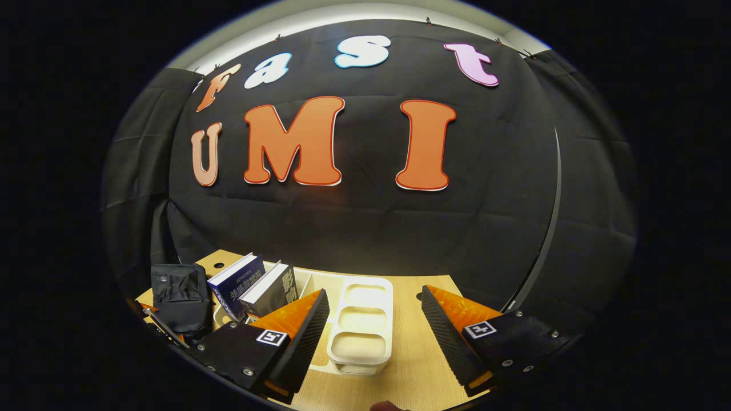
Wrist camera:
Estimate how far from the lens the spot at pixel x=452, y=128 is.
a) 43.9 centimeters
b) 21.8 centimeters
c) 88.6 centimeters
a) 43.9 centimeters
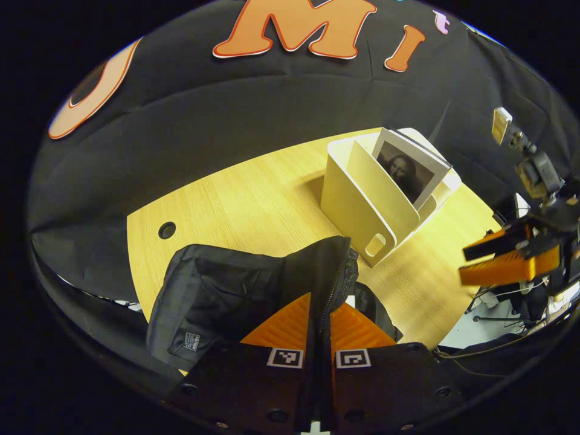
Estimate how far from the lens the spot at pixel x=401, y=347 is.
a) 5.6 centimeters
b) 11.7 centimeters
a) 5.6 centimeters
